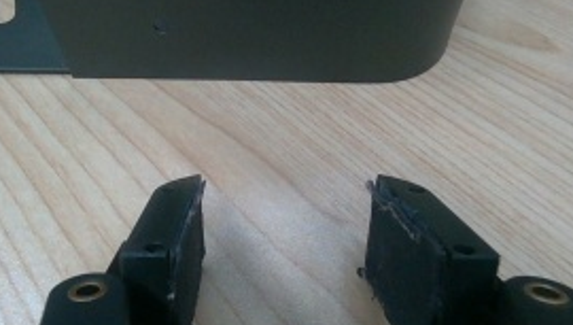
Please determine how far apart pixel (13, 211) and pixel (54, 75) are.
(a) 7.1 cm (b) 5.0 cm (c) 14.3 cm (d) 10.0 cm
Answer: b
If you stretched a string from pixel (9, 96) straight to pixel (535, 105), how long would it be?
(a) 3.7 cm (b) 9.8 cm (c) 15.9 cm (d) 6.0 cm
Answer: c
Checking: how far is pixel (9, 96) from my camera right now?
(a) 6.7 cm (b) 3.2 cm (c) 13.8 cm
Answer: c
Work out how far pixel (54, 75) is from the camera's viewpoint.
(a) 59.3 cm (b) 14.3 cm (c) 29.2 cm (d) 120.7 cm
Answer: b
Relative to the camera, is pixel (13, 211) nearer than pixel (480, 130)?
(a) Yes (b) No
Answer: a
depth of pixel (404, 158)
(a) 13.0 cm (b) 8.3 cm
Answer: a
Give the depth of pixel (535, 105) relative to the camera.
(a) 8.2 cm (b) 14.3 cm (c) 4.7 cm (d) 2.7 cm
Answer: b
